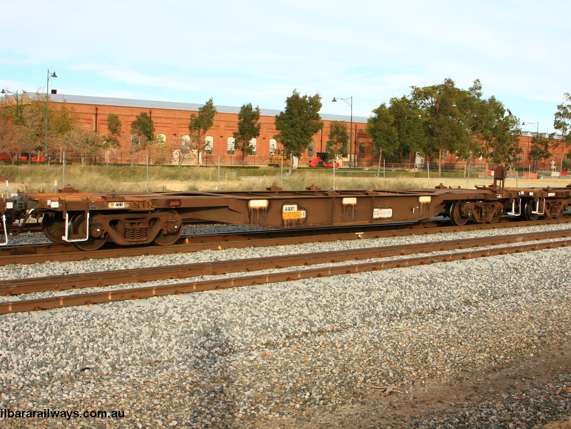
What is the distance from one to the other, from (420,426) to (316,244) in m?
7.80

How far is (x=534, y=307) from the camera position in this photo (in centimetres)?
799

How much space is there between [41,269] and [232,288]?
348 cm

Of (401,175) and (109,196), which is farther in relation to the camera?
(401,175)

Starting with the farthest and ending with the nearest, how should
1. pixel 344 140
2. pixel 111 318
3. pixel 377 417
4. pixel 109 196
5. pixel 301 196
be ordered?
1. pixel 344 140
2. pixel 301 196
3. pixel 109 196
4. pixel 111 318
5. pixel 377 417

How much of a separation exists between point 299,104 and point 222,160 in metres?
23.4

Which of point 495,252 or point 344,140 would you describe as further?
point 344,140

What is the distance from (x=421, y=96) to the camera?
55.7 metres

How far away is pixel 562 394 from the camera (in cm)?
513

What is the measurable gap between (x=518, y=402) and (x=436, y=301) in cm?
304

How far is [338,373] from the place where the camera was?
553 cm

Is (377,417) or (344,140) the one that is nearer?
(377,417)

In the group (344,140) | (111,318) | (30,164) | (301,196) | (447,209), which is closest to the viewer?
(111,318)

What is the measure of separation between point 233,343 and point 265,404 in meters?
1.35

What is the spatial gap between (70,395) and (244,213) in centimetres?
715

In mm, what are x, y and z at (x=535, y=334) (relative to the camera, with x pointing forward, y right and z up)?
(6911, 3260, -1558)

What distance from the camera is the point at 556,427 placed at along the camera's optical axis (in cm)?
439

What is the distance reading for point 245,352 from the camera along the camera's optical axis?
6026 millimetres

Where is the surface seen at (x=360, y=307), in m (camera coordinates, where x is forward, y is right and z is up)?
(7.39, 1.03, -1.28)

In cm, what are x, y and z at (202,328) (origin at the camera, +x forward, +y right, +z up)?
(630, -97, -133)

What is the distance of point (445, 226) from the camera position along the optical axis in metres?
16.4

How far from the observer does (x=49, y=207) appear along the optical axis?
958 cm

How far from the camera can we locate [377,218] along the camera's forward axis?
1381 cm
